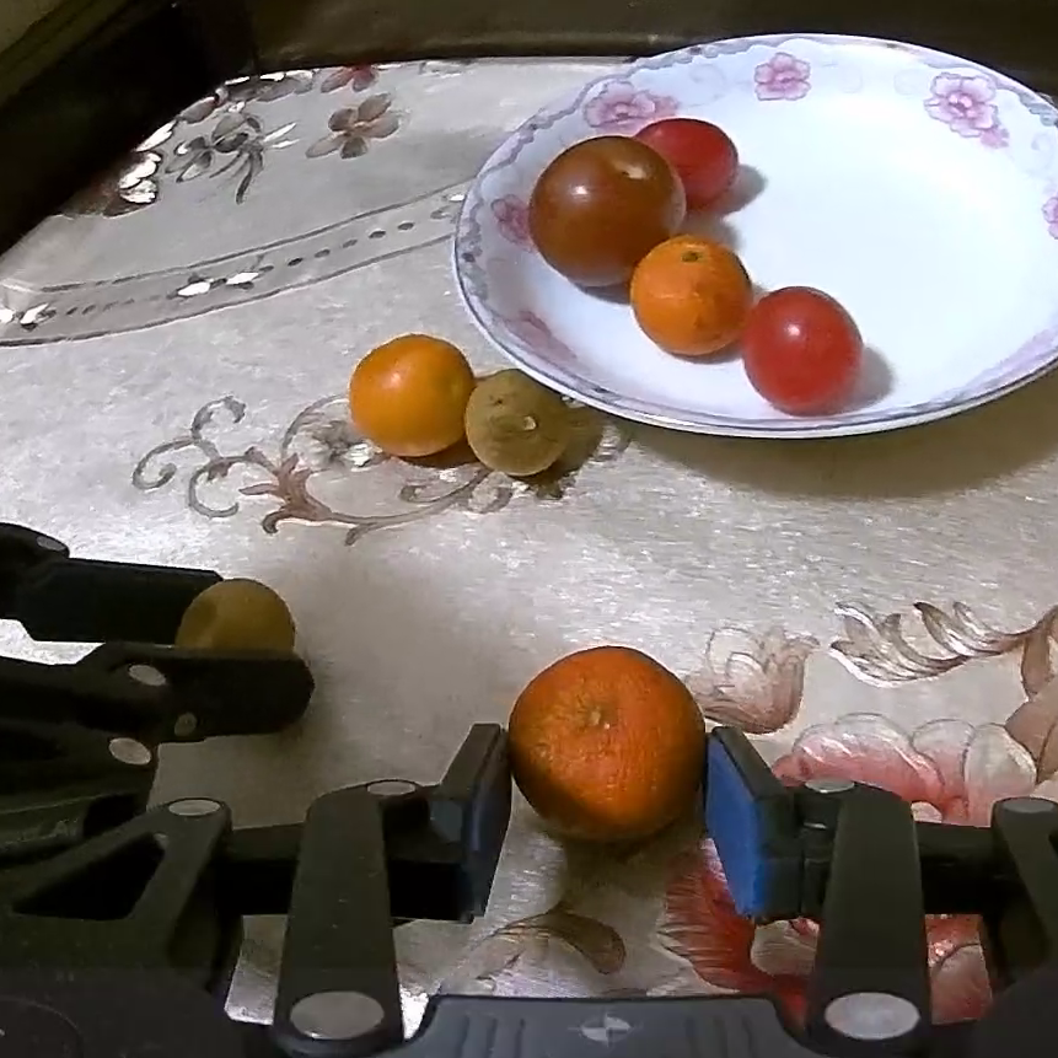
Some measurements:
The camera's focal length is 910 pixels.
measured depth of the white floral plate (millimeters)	254
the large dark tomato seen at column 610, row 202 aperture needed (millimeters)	41
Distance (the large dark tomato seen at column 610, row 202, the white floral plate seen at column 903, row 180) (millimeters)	99
